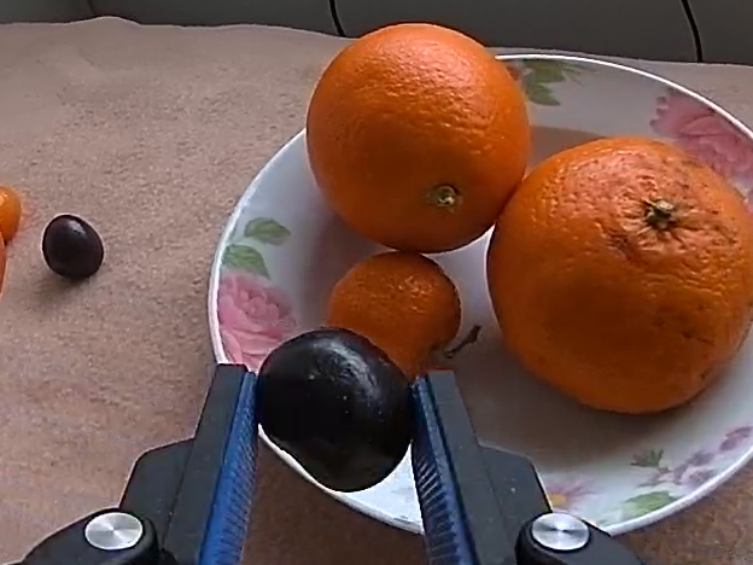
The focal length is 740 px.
<question>Quick one: is the slippery dark plum at x=334, y=425 under 0.01 m wide? True or false?</question>
<answer>False</answer>
<question>How far is the slippery dark plum at x=334, y=425 from where the picture was taken? Answer in metres.</question>
<answer>0.108 m</answer>
